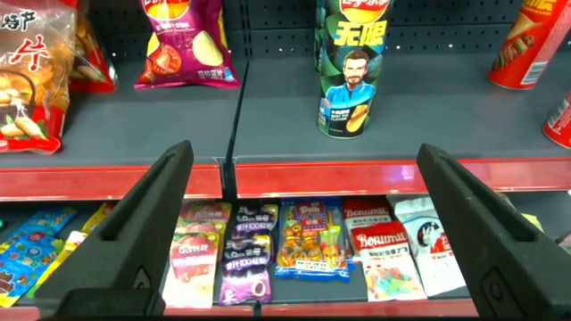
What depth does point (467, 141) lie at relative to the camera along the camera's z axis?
0.352 meters

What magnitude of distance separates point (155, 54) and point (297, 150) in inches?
10.28

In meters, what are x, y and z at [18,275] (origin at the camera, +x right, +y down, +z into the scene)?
(-0.608, 0.255, 0.674)

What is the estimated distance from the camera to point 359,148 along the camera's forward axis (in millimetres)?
340

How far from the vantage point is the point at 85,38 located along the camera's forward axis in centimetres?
43.9

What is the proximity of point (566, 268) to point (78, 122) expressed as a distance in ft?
1.577

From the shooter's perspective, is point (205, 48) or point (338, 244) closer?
point (205, 48)

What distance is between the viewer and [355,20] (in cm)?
26.6

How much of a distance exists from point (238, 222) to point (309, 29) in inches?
18.48

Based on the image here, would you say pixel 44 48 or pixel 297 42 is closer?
pixel 44 48

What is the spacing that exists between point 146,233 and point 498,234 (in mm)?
97

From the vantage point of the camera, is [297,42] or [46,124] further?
[297,42]

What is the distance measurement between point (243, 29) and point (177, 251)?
0.467 metres

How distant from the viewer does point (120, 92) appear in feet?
1.496

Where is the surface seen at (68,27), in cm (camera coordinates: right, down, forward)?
(-29.2, -18.9, 39.7)

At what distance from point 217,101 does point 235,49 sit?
0.511 ft

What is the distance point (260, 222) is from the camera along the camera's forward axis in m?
0.730

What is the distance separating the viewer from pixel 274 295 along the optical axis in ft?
1.979

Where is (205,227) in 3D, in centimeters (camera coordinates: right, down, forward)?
(-18.0, 14.6, 68.4)

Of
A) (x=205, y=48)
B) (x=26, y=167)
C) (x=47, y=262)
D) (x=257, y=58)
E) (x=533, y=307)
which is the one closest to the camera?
(x=533, y=307)

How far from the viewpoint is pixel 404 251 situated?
0.638 metres

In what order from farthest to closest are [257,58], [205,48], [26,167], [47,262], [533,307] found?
[47,262]
[257,58]
[205,48]
[26,167]
[533,307]

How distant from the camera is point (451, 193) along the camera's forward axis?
0.329 feet
